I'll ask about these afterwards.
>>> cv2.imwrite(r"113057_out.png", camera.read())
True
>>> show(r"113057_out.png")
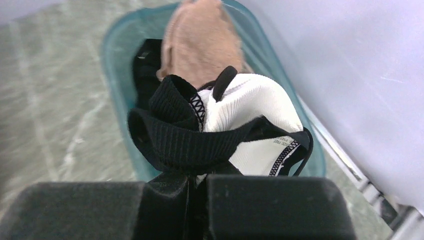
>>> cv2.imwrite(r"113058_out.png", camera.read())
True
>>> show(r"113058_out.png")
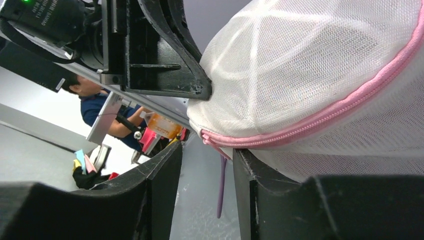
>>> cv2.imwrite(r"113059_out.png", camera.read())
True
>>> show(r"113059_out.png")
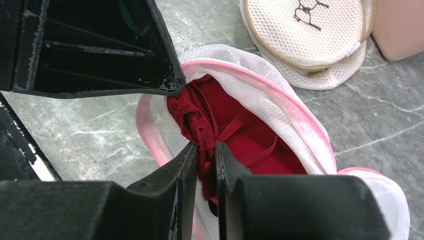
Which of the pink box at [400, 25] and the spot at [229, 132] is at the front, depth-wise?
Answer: The spot at [229, 132] is nearer the lens.
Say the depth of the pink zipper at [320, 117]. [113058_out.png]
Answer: Close to 10.4 centimeters.
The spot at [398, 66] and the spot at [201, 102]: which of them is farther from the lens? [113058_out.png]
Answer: The spot at [201, 102] is farther.
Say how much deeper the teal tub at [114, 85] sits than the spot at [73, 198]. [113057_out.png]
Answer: Depth difference is 26.1 centimeters.
